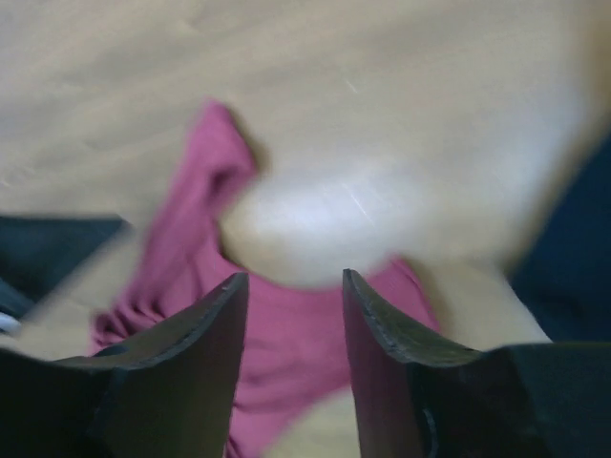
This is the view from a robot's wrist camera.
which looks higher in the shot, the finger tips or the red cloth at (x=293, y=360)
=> the finger tips
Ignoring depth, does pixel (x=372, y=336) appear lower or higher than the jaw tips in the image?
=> lower
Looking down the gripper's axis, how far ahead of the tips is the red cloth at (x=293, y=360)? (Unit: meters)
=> 0.019 m
